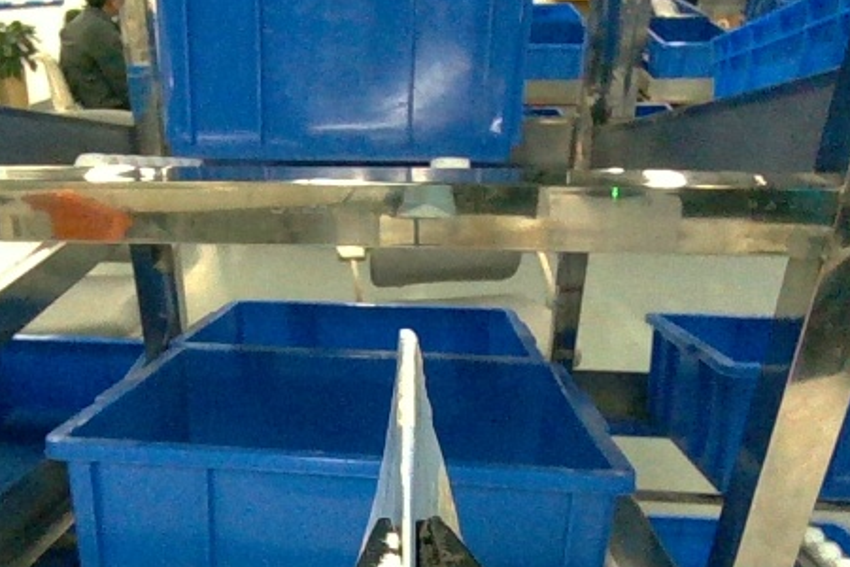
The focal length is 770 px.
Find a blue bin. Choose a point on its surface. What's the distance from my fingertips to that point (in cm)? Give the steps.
Where the fingertips would meet: at (409, 547), depth ≈ 10.0 cm
Blue bin: at (325, 55), depth ≈ 66.3 cm
Forward = object depth - fingertip depth = 66.3 - 10.0 = 56.3 cm
Right of the fingertips ≈ -2.4 cm
Down from the fingertips ≈ -30.1 cm
Total distance = √(forward² + right² + down²) = √(56.3² + (-2.4)² + (-30.1)²) = 63.9 cm
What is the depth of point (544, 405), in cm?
85.4
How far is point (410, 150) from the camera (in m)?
0.68
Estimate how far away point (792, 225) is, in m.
0.39
